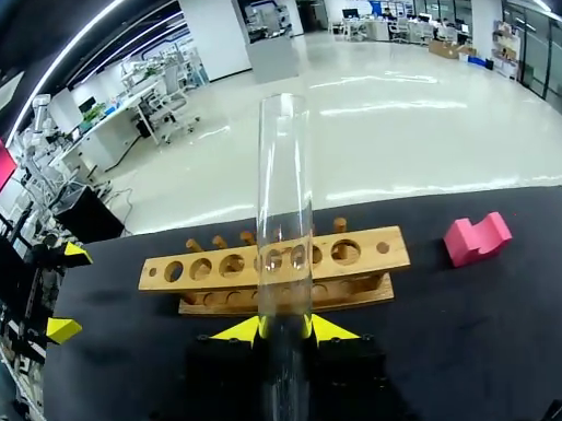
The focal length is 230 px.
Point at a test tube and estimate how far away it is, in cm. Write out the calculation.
Pixel: (285, 222)
Edges: (258, 287), (310, 288)
Apparent span = sqrt((310 - 258)^2 + (288 - 287)^2) = 52 px
True span: about 2.2 cm
Distance = focal length * true span / apparent span = 230 * 2.2 / 52 = 9.7 cm
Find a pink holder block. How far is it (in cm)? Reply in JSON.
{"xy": [470, 242], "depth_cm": 19.0}
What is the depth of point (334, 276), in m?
0.158
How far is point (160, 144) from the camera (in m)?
2.525
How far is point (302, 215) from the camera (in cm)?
9.9
